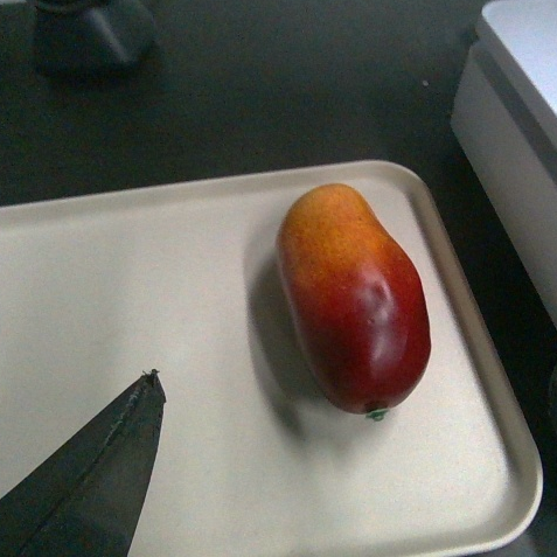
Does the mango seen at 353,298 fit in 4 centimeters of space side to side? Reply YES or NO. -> NO
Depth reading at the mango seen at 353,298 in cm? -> approx. 18.6 centimeters
